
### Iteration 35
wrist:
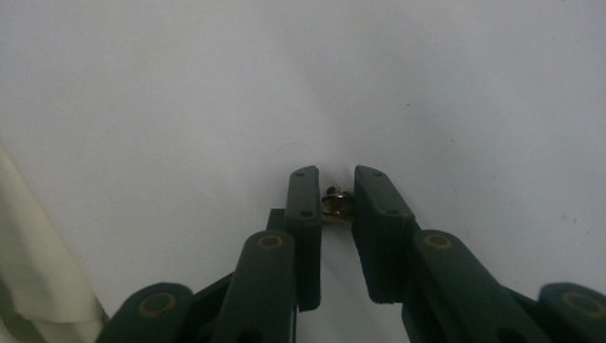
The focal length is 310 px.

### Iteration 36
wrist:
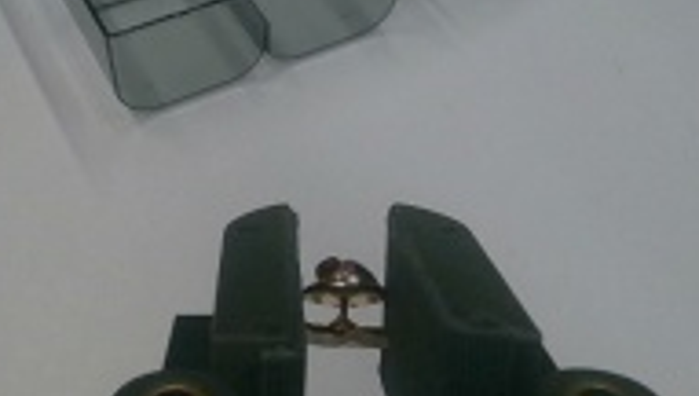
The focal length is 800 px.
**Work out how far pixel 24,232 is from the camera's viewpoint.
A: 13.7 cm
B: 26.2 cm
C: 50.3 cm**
B

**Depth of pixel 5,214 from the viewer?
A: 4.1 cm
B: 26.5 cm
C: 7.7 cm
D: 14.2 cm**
B

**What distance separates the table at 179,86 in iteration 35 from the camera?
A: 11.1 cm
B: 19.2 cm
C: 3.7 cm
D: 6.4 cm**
A

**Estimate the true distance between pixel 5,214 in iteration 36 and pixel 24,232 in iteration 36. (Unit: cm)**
1.0 cm

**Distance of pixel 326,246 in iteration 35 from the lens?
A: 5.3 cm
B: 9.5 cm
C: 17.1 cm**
B

